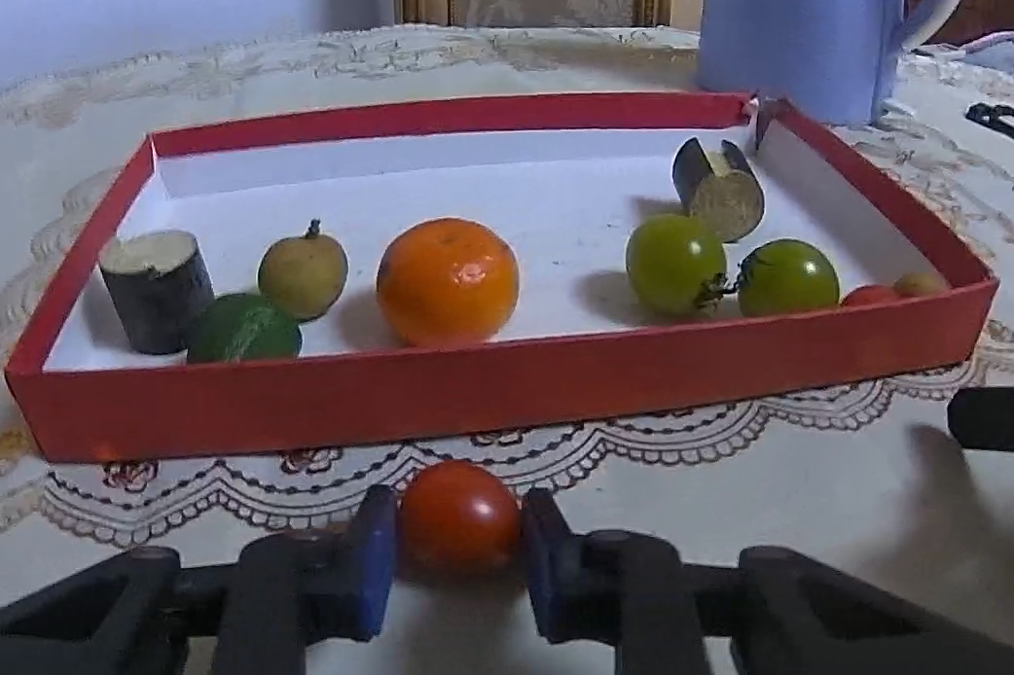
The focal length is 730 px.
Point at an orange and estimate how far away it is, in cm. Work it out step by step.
Location: (447, 285)
Opposite edges: (375, 286), (518, 276)
Apparent size = √((518 - 375)² + (286 - 276)²) = 143 px
True size ≈ 4.2 cm
Distance = focal length × true size / apparent size = 730 × 4.2 / 143 = 21.4 cm
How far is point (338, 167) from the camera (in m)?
0.33
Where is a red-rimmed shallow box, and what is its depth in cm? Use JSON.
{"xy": [561, 175], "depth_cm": 32.9}
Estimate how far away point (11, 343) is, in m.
0.23
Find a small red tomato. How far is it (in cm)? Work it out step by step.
Location: (458, 521)
Opposite edges: (453, 572), (465, 462)
Apparent size = √((465 - 453)² + (572 - 462)²) = 111 px
True size ≈ 2.3 cm
Distance = focal length × true size / apparent size = 730 × 2.3 / 111 = 15.1 cm
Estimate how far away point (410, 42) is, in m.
0.58
